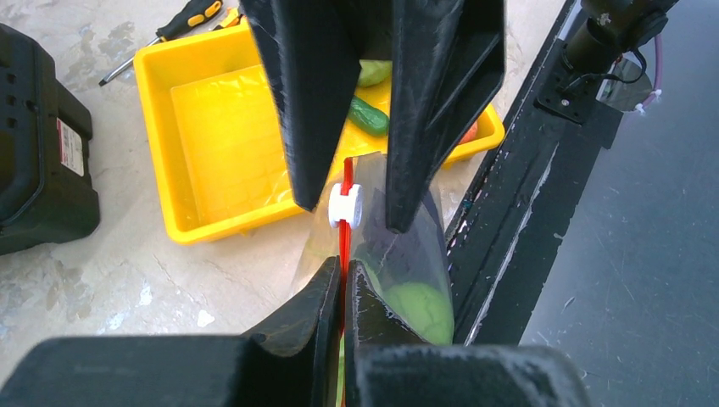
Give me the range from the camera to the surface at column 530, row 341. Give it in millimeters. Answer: 389 mm.
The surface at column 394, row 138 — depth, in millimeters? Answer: Roughly 119 mm.
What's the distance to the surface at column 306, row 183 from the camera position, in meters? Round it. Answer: Estimated at 0.14 m.
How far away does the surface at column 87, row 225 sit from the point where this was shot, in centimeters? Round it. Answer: The camera is 40 cm from the surface at column 87, row 225.
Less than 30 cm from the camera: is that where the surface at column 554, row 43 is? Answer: Nope
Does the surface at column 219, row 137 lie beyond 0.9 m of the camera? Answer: Nope
